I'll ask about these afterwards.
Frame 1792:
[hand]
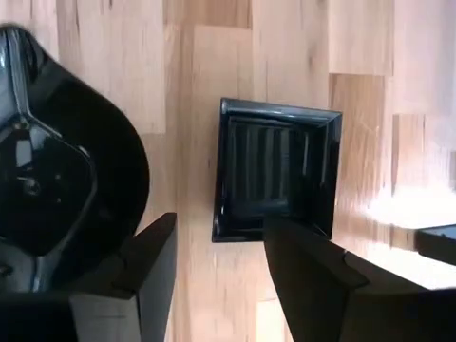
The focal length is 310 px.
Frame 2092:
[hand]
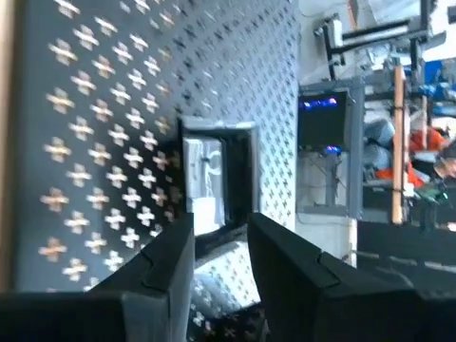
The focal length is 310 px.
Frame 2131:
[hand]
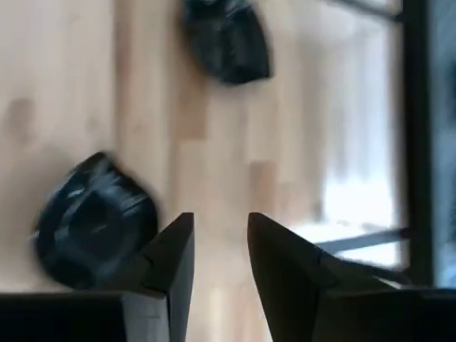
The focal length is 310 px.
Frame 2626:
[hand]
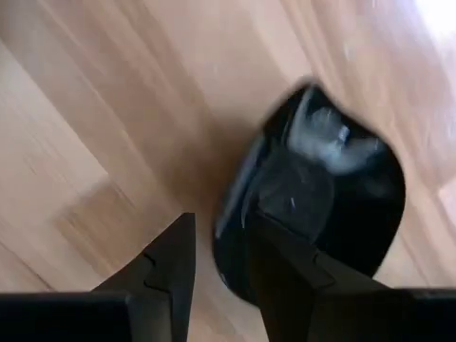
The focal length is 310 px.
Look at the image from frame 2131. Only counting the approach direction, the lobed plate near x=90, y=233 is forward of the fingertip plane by 3 inches.
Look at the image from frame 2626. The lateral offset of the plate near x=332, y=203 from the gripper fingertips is 2 inches to the right.
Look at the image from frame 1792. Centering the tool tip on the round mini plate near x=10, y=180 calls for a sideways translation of 3 inches to the left.
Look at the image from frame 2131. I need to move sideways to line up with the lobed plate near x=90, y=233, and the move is 3 inches to the left.
